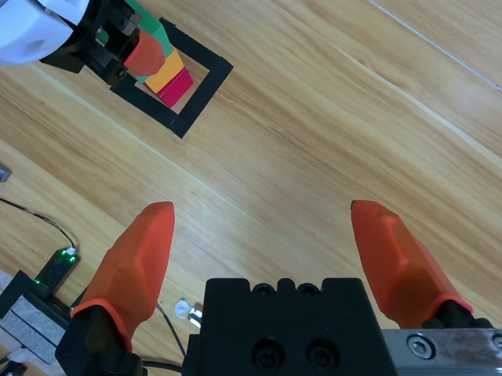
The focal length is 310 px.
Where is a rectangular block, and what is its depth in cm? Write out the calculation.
Pixel: (180, 84)
Endpoints: (163, 101), (189, 75)
Size in the image = √((189 - 163)² + (101 - 75)²) = 37 px
Physical size ≈ 3.9 cm
Depth = focal length · physical size / size in the image = 310 · 3.9 / 37 = 32.7 cm
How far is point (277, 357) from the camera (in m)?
0.069
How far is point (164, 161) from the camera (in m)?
0.349
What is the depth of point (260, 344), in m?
0.070
